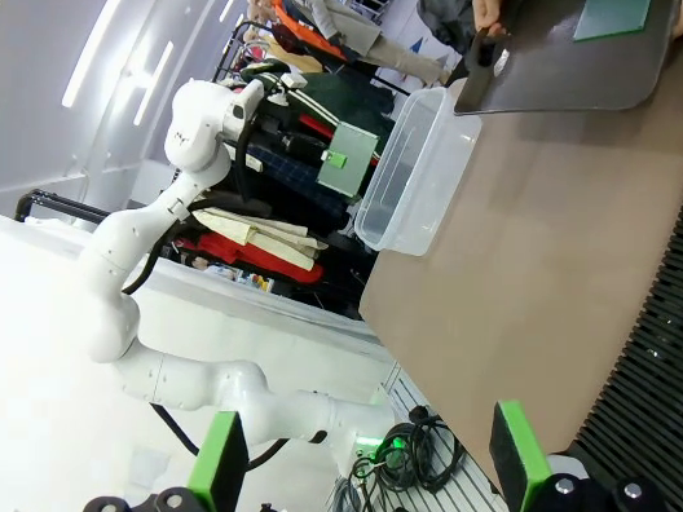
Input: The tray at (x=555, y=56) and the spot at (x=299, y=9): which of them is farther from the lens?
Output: The spot at (x=299, y=9).
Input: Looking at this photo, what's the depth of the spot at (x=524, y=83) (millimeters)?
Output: Around 577 millimeters.
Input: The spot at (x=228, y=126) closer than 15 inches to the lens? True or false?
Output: False.
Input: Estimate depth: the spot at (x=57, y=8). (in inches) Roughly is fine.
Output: Around 83 inches.
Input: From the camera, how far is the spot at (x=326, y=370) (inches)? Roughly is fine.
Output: Around 83 inches.
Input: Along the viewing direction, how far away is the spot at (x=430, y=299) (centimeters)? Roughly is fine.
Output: Around 80 centimeters.
